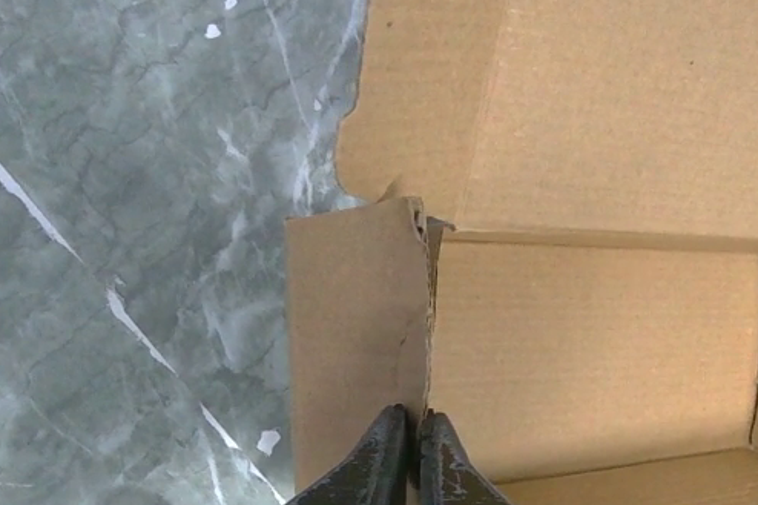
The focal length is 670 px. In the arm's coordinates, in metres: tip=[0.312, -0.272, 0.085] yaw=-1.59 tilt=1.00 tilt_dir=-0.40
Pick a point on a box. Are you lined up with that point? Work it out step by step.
Box: at (669, 137)
Spot straight below the gripper: (315, 400)
Offset right in the image ≈ 0.075 m
Offset up in the image ≈ 0.075 m
Image right, in the arm's axes = (cos(yaw), sin(yaw)) = (cos(-1.59), sin(-1.59)) = (-0.019, -1.000)
Image up, in the arm's axes = (-sin(yaw), cos(yaw)) = (1.000, -0.019)
Move = offset right × image right + offset up × image up = 0.075 × (-0.019, -1.000) + 0.075 × (1.000, -0.019) = (0.074, -0.076) m
Goal = tip + move = (0.312, -0.272) + (0.074, -0.076) = (0.386, -0.348) m
Distance to move = √(0.074² + (-0.076)²) = 0.106 m
Lined up (within 0.02 m)? 0.106 ≥ 0.02, so no
